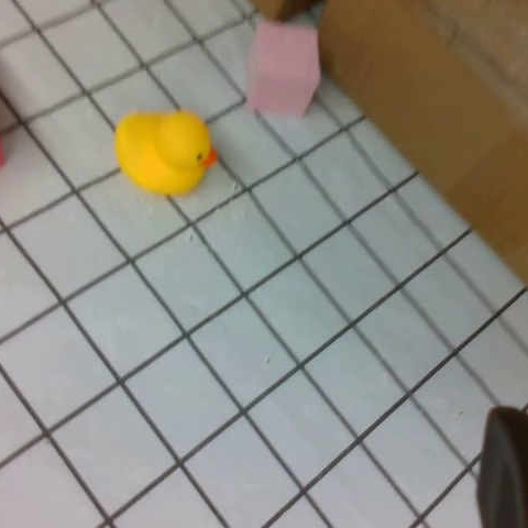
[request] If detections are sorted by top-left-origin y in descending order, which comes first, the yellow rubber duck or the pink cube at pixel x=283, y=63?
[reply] the yellow rubber duck
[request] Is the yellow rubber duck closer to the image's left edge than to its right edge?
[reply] yes
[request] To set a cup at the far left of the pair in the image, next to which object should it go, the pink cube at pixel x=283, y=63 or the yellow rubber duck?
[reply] the yellow rubber duck
